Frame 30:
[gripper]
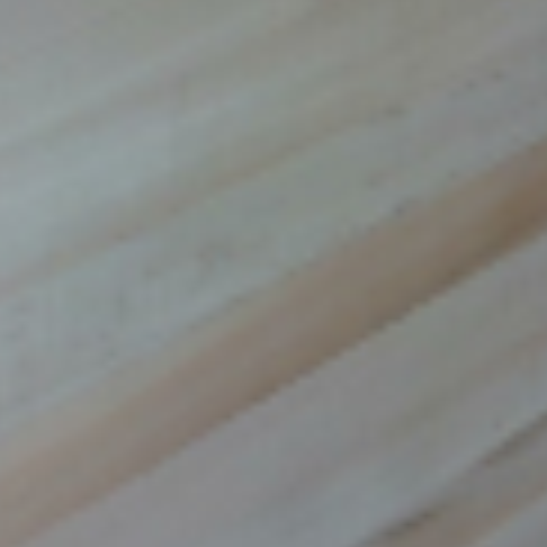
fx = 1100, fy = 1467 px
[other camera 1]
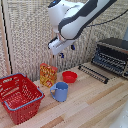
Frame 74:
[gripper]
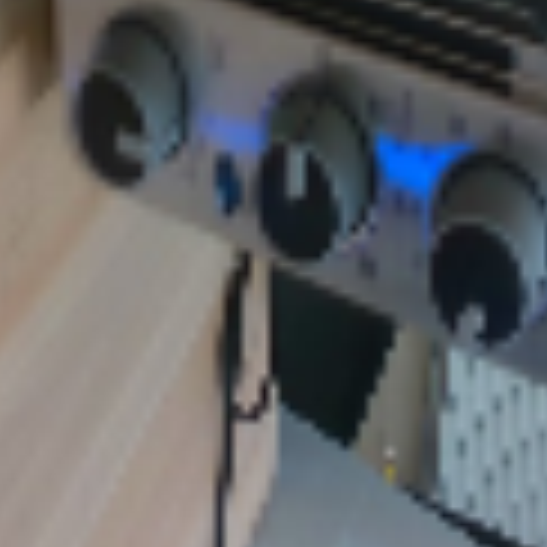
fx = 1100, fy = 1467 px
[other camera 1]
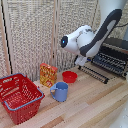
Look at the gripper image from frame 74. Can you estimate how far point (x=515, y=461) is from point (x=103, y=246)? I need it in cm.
It comes to 96.4 centimeters.

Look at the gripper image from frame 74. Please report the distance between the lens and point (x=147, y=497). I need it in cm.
It's roughly 59.5 centimeters from the lens.

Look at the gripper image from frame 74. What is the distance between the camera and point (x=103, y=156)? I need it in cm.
I'd say 36.8 centimeters.

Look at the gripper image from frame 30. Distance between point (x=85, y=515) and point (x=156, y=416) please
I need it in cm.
Estimated: 3.7 centimeters.

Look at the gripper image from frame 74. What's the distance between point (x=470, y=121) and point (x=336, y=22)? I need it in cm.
Looks like 4.8 centimeters.

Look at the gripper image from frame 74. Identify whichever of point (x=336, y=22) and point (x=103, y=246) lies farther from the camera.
Point (x=103, y=246), it's more distant.

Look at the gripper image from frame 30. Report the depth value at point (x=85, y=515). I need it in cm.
It's roughly 40.6 centimeters from the lens.

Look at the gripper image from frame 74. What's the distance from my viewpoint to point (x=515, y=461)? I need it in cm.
It's 136.3 centimeters away.

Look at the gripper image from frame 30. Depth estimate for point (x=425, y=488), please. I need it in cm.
Around 49.6 centimeters.

